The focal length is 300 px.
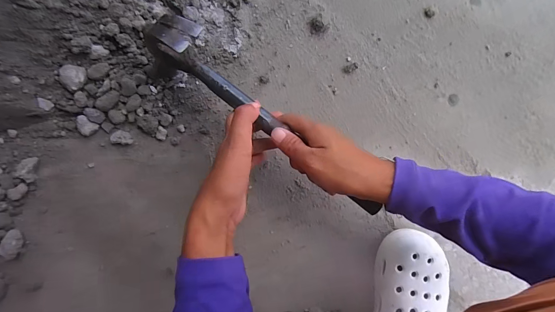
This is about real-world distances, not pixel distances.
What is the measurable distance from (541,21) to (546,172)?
22.3 cm

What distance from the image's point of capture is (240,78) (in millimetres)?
390

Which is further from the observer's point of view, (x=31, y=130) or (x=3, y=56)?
(x=31, y=130)

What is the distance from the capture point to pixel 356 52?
402 mm

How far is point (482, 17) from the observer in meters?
0.417

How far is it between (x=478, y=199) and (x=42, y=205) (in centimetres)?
49.6

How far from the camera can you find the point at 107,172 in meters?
0.384

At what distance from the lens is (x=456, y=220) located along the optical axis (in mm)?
261

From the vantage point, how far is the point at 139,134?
38.5 centimetres

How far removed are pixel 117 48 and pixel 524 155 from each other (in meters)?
0.591

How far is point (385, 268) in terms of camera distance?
405mm

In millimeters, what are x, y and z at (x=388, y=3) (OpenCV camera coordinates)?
(151, -207, 400)

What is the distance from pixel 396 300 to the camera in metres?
0.386

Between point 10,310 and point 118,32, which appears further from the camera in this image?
point 10,310

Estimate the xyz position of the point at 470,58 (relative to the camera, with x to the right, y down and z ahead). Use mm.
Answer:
(277, -139, 421)

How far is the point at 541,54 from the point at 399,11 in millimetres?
229

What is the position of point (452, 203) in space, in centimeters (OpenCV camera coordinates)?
(15.3, 4.2, 25.8)

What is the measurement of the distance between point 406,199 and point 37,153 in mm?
435

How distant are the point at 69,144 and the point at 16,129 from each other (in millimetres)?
61

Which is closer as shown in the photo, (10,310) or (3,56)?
(3,56)

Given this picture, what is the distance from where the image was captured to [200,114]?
39.1 cm
